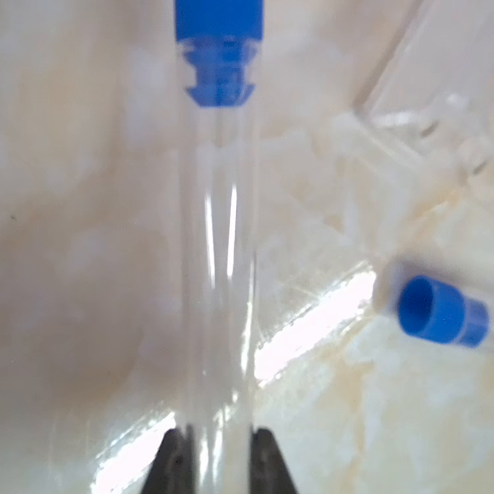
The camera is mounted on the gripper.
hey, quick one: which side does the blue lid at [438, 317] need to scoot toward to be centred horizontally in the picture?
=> Left.
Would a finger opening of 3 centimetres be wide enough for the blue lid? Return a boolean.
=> True
